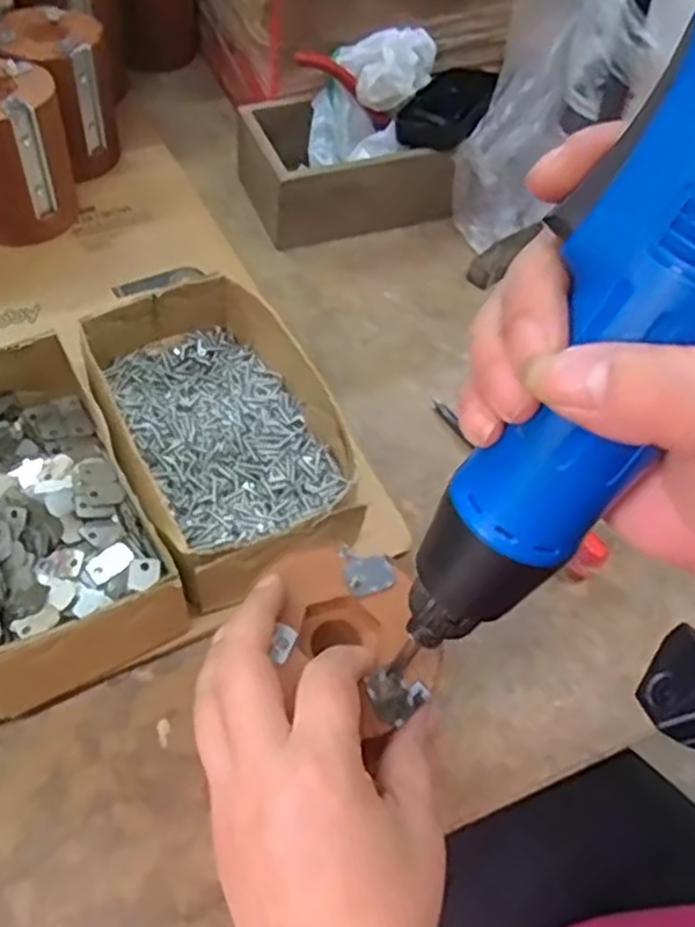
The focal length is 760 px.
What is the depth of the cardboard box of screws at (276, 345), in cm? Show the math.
Opposite edges: (89, 315), (234, 605)
True size ≈ 18.2 cm
Size in the image = √((234 − 89)² + (605 − 315)²) = 324 px
Depth = focal length × true size ÷ size in the image = 760 × 18.2 ÷ 324 = 42.7 cm
